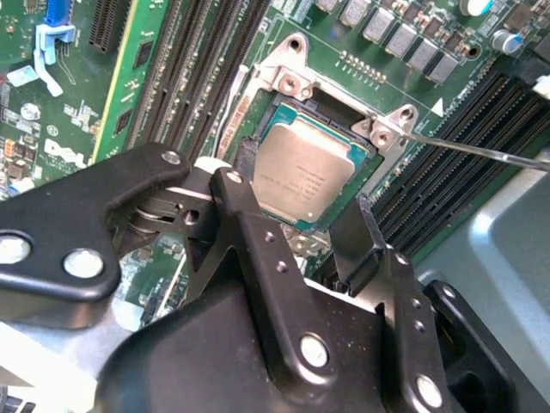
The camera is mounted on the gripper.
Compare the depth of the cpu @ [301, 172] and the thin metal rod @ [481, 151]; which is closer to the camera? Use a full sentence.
Between the cpu @ [301, 172] and the thin metal rod @ [481, 151], the one closer to the camera is the thin metal rod.
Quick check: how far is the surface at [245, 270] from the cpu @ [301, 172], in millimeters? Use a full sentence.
distance from the surface at [245, 270] to the cpu @ [301, 172] is roughly 87 millimeters
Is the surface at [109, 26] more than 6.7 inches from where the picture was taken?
no
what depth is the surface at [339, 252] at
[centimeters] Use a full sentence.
The surface at [339, 252] appears at a camera distance of 13.9 centimeters.
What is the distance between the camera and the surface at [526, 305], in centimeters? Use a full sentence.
The surface at [526, 305] has a depth from the camera of 13.3 centimeters.
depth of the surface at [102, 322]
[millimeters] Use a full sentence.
The camera is separated from the surface at [102, 322] by 62 millimeters.
